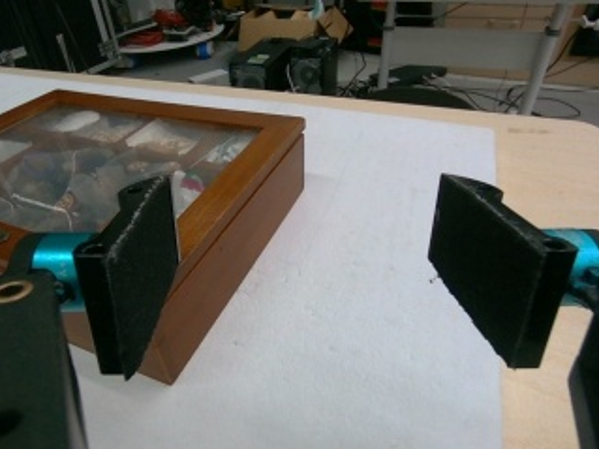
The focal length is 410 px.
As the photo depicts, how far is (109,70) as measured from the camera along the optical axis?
2602 millimetres

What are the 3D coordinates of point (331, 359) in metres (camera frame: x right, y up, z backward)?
(0.017, -0.072, -0.220)

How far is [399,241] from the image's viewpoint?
11.55 inches

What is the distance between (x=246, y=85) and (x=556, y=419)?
171.2cm

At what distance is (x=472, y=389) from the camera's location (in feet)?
0.68

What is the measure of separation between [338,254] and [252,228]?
2.55 inches

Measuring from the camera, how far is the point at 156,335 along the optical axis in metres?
0.18

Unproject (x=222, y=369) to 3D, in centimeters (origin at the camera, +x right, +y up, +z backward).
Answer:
(-4.1, -7.7, -21.5)

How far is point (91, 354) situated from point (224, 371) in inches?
3.04

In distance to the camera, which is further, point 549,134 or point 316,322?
point 549,134

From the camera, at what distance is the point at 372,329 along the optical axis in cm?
23.5

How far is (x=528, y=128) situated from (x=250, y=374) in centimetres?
42.0

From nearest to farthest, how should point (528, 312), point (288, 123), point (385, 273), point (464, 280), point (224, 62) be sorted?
point (528, 312), point (464, 280), point (385, 273), point (288, 123), point (224, 62)

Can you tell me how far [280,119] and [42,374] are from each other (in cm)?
27.4

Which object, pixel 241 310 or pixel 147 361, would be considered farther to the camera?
pixel 241 310

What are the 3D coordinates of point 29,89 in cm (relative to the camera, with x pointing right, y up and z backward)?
(-38.7, 19.4, -55.6)

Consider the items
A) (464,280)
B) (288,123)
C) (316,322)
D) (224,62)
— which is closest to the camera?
(464,280)

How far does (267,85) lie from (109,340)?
1.73m

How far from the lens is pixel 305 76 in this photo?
1773 millimetres

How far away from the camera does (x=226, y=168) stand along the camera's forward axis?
0.26 m

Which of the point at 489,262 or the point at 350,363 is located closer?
the point at 489,262

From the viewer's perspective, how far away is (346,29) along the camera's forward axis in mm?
2552

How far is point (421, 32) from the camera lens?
1.66m
